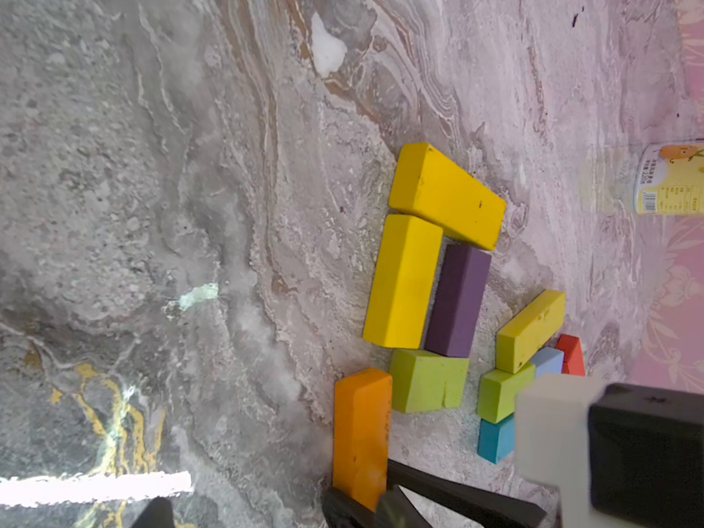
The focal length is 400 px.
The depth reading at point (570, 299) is 436mm.
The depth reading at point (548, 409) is 134mm.
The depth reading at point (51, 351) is 102mm.
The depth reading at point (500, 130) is 283mm.
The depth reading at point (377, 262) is 210mm.
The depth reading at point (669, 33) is 534mm.
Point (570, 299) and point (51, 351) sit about 443mm from each other.
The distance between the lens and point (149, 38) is 114mm.
